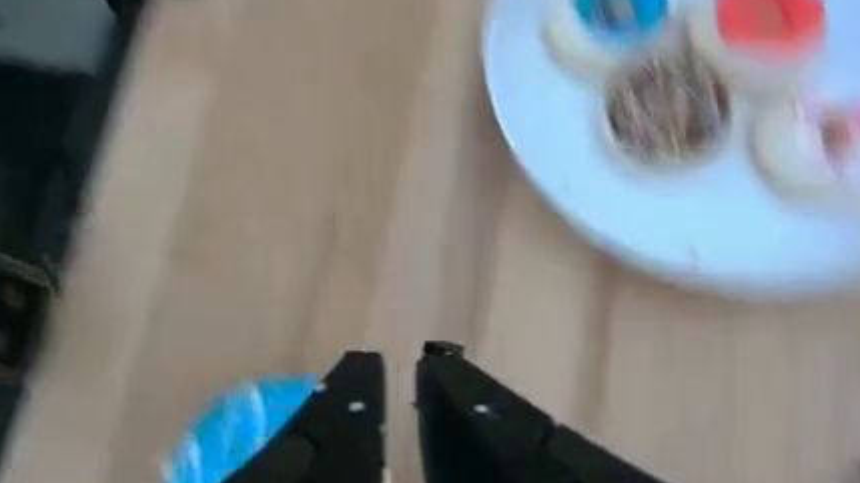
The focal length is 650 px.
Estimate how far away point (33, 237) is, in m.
0.287
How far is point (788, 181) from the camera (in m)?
0.244
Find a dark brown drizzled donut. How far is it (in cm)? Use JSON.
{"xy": [668, 95], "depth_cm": 25.5}
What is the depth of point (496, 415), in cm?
7.7
